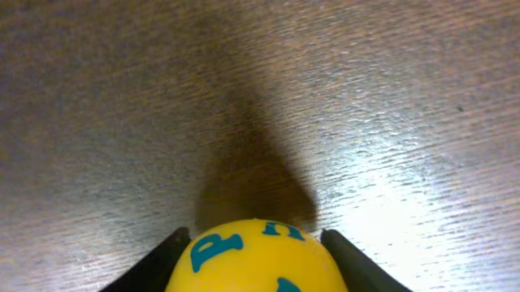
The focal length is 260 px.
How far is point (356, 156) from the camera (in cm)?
9.3
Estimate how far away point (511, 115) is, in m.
0.089
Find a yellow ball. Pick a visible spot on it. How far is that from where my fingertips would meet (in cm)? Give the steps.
Where the fingertips would meet: at (257, 241), depth ≈ 9.5 cm
Yellow ball: at (253, 255), depth ≈ 7.0 cm
Forward = object depth − fingertip depth = 7.0 − 9.5 = -2.5 cm
Right of the fingertips ≈ -0.1 cm
Down from the fingertips ≈ -0.6 cm
Total distance = √(forward² + right² + down²) = √((-2.5)² + (-0.1)² + (-0.6)²) = 2.6 cm
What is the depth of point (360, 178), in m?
0.096
